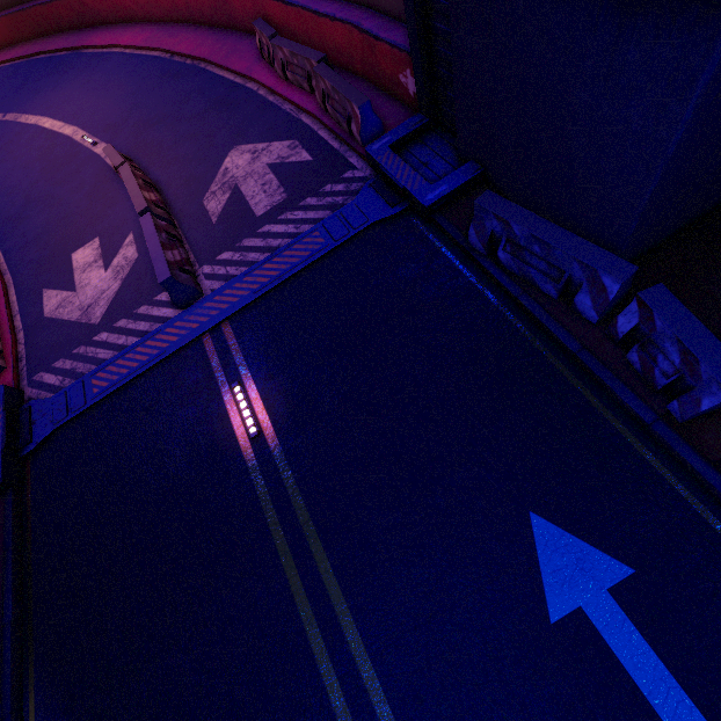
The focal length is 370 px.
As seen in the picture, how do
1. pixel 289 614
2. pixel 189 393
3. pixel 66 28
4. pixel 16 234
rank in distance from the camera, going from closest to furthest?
pixel 289 614
pixel 189 393
pixel 16 234
pixel 66 28

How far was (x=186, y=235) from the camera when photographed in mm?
9451

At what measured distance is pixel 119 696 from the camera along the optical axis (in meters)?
5.33

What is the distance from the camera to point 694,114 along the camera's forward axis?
3.54 metres

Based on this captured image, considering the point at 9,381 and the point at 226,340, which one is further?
the point at 9,381

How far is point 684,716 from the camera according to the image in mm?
3772

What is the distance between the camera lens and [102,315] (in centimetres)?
906

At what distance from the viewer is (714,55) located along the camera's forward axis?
3.10 m

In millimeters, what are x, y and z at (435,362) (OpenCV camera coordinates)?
(1229, 24, 6102)

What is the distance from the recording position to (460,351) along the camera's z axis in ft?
19.9

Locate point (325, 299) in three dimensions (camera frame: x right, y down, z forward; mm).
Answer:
(-695, -1204, 7296)

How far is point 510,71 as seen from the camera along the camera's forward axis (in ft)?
16.7

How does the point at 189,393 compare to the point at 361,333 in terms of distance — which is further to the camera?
the point at 189,393

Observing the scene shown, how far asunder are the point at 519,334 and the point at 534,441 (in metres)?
1.69

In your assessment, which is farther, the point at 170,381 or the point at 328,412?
the point at 170,381

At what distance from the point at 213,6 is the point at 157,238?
11.4m

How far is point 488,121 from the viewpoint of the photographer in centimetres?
609

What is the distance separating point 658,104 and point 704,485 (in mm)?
4247

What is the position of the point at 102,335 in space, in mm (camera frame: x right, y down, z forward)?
(-6110, -597, 8748)

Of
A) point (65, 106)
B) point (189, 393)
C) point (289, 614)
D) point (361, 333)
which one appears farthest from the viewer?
point (65, 106)

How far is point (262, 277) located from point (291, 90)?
6.65 meters

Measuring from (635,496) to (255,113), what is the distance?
42.3ft

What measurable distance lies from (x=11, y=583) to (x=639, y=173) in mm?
11231
